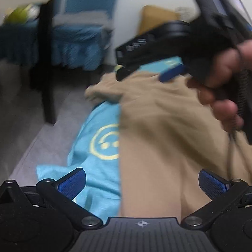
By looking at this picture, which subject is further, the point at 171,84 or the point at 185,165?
the point at 171,84

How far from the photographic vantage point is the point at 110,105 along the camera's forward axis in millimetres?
360

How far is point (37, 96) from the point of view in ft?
3.154

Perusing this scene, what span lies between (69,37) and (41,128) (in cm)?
45.9

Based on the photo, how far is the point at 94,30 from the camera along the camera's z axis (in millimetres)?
746

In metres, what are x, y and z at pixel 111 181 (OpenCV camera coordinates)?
(-0.020, 0.069, 0.211)

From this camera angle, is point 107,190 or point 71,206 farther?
point 107,190

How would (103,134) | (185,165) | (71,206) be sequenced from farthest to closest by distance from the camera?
(103,134)
(185,165)
(71,206)

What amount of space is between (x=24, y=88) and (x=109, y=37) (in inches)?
24.67

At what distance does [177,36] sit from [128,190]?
17.2 centimetres

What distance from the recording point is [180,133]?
0.955 feet

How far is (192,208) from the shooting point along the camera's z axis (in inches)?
7.63

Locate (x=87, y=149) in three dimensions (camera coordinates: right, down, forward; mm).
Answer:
(-61, 37, 273)

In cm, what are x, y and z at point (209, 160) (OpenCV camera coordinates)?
(13.2, 5.4, 25.4)

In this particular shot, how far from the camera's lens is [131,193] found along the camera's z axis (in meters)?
0.199

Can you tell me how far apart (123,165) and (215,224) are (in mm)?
180

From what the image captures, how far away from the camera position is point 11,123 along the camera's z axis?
2.558 feet

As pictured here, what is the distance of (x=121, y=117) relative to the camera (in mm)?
308

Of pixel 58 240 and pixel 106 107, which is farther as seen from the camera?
pixel 106 107

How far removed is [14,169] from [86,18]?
2.807 feet

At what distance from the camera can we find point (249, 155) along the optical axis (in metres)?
0.261

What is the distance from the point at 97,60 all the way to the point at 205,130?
723 mm

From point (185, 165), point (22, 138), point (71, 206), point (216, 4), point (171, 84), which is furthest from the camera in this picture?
point (22, 138)
